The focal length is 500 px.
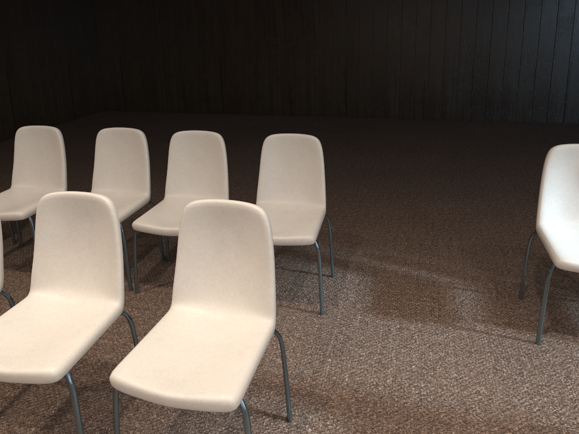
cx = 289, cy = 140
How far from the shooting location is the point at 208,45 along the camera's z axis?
839cm

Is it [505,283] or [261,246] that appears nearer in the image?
[261,246]

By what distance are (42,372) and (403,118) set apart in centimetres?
685

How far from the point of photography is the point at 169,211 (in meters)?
3.01

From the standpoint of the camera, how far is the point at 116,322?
268 centimetres

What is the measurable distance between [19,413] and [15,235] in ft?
6.76

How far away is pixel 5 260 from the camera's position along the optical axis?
3.42 metres

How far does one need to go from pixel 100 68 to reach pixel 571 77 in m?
7.73

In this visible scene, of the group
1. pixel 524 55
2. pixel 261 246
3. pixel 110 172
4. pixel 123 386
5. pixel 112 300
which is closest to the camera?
pixel 123 386

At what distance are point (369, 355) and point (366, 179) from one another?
2.67 meters

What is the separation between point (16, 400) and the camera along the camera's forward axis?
2.14 m

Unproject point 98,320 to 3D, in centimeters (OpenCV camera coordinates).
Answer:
(-73, 69, 189)

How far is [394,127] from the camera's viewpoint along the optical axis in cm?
722

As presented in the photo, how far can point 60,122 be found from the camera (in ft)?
26.5

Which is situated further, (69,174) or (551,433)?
(69,174)

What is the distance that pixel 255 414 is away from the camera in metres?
2.03

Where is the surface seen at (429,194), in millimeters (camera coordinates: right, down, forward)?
(1271, 487, 4502)

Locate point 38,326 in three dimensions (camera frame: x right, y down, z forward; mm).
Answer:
(-960, 712, 1897)

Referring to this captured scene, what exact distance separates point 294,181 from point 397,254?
3.07 ft

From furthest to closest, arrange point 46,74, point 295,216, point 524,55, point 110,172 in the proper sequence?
point 46,74 → point 524,55 → point 110,172 → point 295,216

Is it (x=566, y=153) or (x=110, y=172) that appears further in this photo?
(x=110, y=172)

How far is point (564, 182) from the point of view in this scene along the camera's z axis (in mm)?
2655

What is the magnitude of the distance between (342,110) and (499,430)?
250 inches
